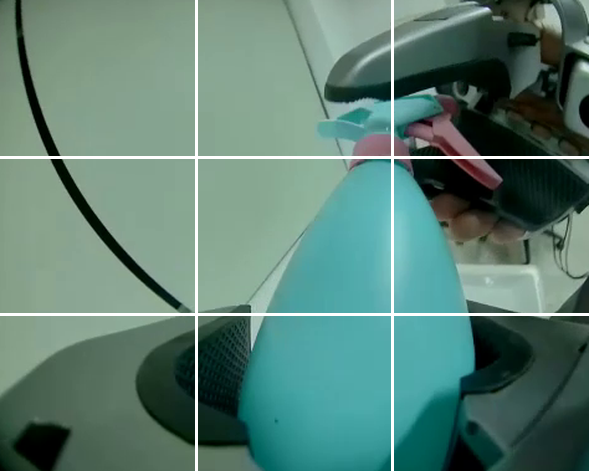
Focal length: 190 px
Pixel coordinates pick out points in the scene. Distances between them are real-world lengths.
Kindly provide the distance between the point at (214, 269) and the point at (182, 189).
43.6 centimeters
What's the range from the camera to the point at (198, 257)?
96.0 centimeters
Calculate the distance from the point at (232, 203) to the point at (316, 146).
86.9 centimeters
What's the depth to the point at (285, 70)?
111.6 centimeters
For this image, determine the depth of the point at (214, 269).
102.7 centimeters
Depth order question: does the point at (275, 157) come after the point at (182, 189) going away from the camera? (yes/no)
Yes
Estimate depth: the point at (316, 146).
146.2 centimeters
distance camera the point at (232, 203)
105.3 centimeters
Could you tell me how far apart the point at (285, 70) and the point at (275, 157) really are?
70.5 centimeters
